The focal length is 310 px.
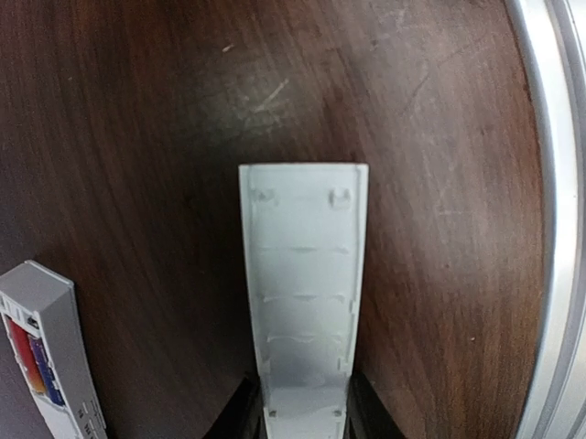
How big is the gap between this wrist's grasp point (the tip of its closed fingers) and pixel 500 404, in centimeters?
8.3

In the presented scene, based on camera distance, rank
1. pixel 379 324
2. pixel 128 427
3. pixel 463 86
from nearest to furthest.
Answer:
pixel 463 86 → pixel 379 324 → pixel 128 427

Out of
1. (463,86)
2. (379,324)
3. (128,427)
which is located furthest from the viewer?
(128,427)

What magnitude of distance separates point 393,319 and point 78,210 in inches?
4.06

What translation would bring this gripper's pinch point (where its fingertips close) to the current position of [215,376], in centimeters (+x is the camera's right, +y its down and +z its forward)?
(-3.1, -0.1, 0.5)

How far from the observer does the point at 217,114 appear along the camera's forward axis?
0.069 metres

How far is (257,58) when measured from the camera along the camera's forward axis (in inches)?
2.50

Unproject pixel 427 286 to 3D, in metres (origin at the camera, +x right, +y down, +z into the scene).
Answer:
(0.035, 0.016, 0.079)

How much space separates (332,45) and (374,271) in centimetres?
5.7

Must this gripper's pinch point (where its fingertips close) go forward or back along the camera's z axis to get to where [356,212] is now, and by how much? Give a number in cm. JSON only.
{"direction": "back", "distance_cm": 2.3}

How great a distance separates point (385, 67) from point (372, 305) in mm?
62

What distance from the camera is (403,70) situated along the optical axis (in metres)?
0.061

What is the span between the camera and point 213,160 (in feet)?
0.238

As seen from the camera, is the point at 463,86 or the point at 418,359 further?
the point at 418,359

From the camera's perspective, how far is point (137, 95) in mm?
68

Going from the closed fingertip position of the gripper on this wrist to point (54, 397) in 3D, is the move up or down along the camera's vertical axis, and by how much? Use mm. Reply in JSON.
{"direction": "down", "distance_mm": 20}

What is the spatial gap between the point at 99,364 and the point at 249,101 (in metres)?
0.123

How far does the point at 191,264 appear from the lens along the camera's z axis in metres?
0.083

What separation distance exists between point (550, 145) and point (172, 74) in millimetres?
100

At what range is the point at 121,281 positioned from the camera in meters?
0.088

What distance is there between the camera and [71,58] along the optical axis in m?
0.065

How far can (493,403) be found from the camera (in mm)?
94

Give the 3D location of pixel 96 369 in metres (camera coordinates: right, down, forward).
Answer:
(-0.092, 0.064, 0.108)

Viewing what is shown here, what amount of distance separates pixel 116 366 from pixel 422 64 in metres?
0.148

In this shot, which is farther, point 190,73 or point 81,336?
point 81,336

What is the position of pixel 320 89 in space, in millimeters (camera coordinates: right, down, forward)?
(4, -32, 65)

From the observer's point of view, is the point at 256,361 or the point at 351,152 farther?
the point at 256,361
